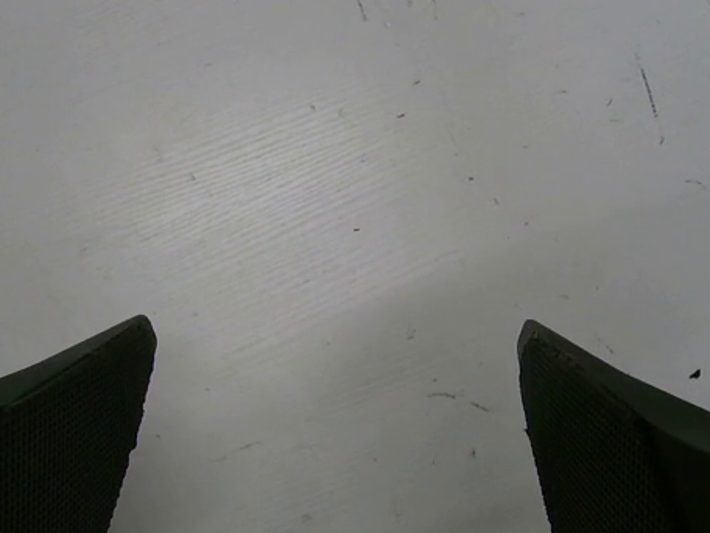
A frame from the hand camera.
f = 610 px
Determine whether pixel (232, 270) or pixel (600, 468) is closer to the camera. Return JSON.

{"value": "pixel (600, 468)"}

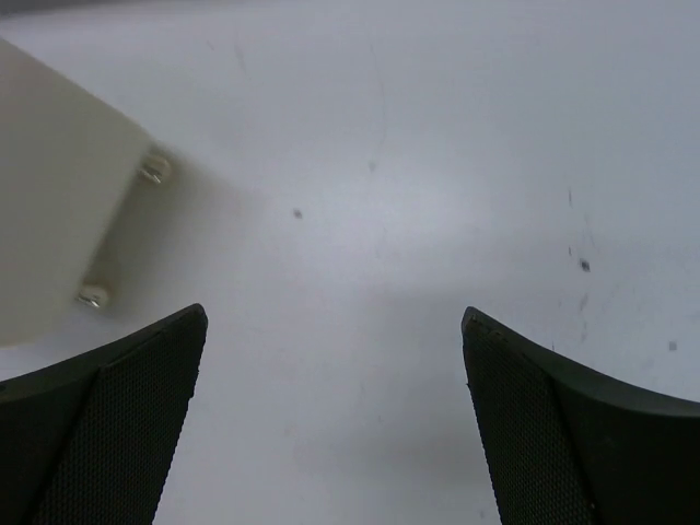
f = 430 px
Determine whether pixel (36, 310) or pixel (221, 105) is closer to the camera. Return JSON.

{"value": "pixel (36, 310)"}

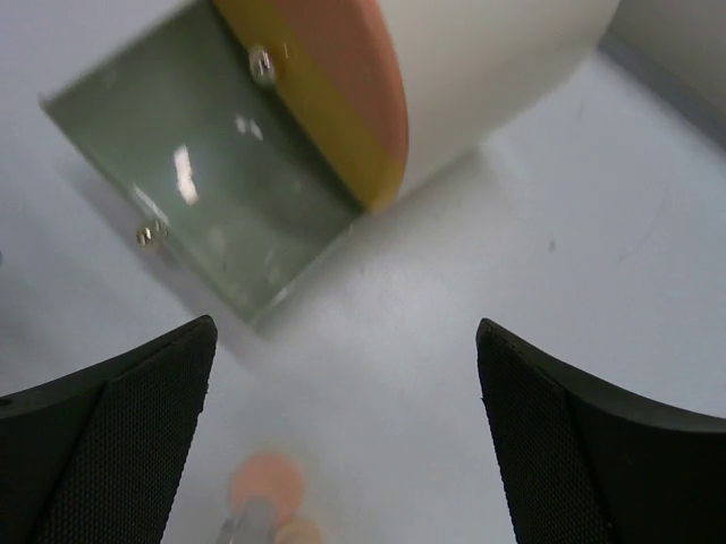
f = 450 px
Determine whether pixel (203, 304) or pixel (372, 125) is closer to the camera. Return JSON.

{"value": "pixel (372, 125)"}

